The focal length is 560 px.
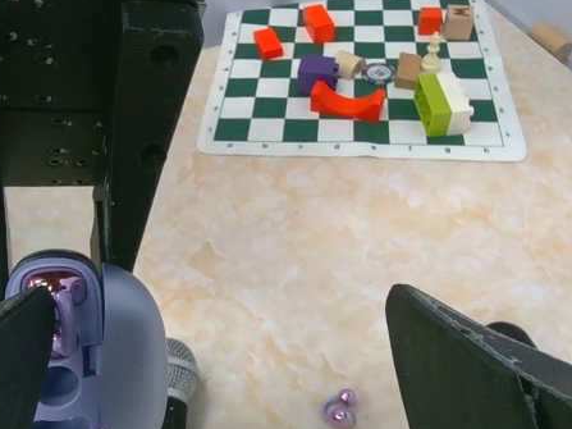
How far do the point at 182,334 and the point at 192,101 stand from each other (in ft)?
0.991

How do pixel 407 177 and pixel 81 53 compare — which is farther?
pixel 407 177

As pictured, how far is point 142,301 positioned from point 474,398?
0.087 m

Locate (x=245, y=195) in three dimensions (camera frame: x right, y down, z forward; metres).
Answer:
(-0.042, -0.019, 0.546)

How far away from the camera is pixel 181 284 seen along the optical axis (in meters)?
0.478

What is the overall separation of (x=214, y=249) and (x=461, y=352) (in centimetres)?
41.0

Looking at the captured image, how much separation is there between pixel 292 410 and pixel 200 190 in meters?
0.240

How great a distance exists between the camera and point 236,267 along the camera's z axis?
0.489m

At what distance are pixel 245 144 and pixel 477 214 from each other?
24.1 cm

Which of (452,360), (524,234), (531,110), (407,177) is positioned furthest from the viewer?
(531,110)

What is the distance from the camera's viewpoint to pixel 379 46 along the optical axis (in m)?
0.698

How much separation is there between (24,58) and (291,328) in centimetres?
33.8

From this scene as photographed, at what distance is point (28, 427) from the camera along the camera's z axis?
12.2 centimetres

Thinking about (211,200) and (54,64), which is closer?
(54,64)

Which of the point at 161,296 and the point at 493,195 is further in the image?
the point at 493,195

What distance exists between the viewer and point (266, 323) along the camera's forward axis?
453 mm

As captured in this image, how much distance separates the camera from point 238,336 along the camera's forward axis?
17.55 inches

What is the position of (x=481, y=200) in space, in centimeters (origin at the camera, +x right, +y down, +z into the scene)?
(18.1, -1.3, 53.3)

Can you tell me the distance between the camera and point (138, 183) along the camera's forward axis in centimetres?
16.7

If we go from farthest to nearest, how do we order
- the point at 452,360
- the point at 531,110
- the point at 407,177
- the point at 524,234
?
the point at 531,110 > the point at 407,177 > the point at 524,234 > the point at 452,360

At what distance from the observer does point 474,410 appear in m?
0.101

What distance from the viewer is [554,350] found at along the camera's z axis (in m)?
0.433

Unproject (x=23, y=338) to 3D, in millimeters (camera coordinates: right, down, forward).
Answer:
(-59, 28, 119)
